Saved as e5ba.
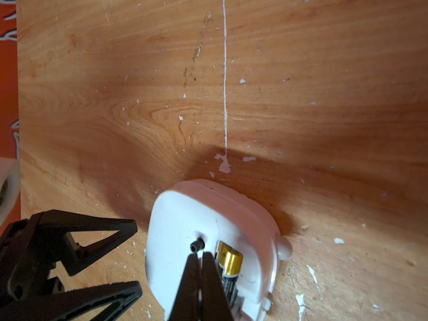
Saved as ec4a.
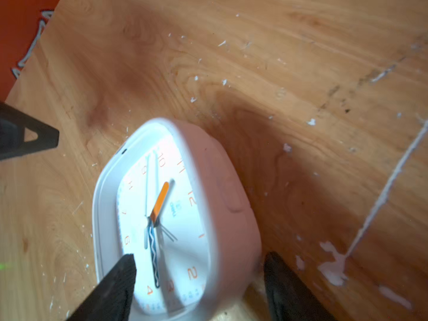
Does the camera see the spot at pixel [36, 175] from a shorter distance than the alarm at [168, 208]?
nope
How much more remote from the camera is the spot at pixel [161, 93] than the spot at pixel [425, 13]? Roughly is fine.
I'd say 73 millimetres.
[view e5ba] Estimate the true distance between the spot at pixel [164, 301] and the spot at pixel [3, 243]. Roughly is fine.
Just about 124 millimetres.
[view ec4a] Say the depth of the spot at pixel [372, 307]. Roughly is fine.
Estimated at 91 millimetres.
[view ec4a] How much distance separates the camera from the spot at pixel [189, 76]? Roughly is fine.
Its depth is about 165 millimetres.
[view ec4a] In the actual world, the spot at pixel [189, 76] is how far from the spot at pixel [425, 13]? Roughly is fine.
Roughly 140 millimetres in a straight line.
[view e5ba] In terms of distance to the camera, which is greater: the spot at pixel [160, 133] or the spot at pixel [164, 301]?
I'd go with the spot at pixel [160, 133].
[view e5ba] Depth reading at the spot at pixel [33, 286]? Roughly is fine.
I'd estimate 138 millimetres.
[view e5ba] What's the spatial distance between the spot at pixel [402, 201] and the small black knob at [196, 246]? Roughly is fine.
Roughly 109 millimetres in a straight line.
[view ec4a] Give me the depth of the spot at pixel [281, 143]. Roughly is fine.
Approximately 121 millimetres.
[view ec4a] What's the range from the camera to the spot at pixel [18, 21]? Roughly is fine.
Depth: 363 millimetres.
